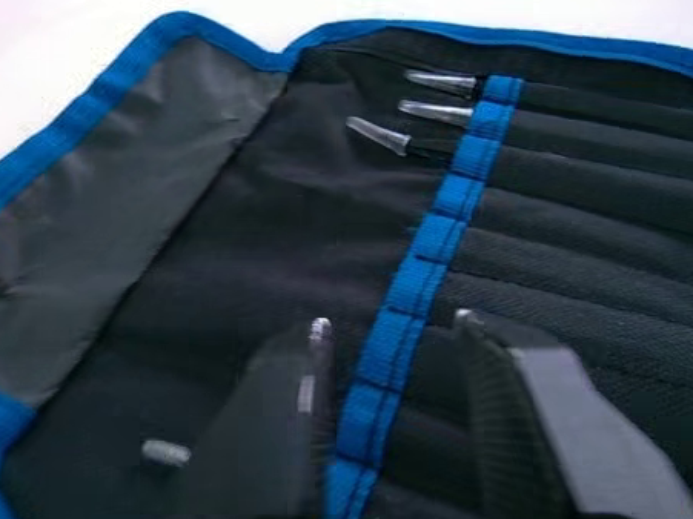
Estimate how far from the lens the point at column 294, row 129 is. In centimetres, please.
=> 21.4 centimetres
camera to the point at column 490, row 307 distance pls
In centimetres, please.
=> 15.8 centimetres
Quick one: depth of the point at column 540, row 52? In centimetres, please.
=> 22.2 centimetres
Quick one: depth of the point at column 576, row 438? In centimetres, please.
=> 6.2 centimetres
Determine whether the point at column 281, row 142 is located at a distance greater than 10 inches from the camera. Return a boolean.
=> false
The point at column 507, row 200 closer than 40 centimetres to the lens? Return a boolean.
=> true
